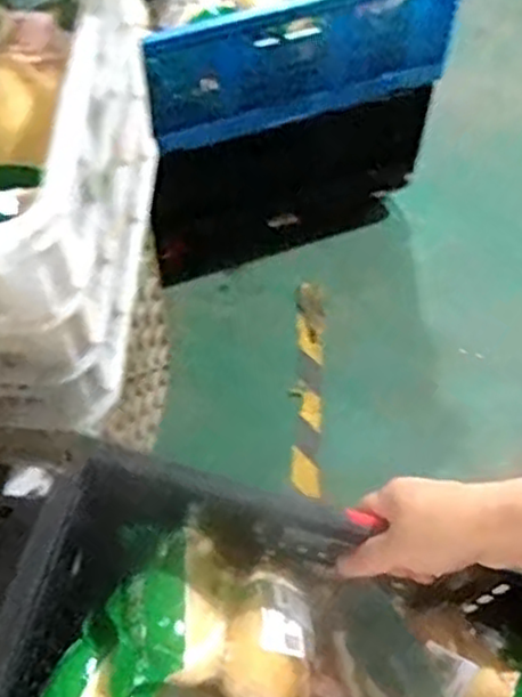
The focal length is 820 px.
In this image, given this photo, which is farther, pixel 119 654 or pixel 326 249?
pixel 326 249

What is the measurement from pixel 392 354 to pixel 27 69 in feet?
3.25

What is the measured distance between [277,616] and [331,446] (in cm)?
93.0

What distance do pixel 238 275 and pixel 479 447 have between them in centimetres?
58.2

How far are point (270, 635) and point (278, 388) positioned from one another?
109.3 centimetres

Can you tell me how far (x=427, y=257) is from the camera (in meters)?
1.70

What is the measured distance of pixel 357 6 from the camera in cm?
130.2

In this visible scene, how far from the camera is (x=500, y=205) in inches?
68.42

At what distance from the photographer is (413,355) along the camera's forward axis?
61.88 inches

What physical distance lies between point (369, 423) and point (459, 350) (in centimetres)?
24.4

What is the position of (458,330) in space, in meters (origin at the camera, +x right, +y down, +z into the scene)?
(0.394, -0.035, 1.609)

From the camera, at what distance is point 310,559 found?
597 mm

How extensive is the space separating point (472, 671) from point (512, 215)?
4.488ft

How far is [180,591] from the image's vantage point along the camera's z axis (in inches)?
21.78

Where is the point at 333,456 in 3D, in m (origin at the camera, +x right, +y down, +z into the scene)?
(0.132, 0.196, 1.463)

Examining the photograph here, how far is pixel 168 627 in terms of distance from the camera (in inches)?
21.14

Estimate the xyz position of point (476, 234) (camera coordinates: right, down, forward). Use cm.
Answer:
(45.9, -24.1, 172.9)

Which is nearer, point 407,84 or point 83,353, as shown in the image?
point 83,353

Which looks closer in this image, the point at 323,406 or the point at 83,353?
the point at 83,353

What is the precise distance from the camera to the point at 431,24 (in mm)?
1379

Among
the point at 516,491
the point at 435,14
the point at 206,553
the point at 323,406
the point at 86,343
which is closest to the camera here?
the point at 516,491

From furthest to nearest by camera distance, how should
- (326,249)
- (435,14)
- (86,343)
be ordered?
(326,249) → (435,14) → (86,343)

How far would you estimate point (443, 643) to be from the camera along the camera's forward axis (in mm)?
540
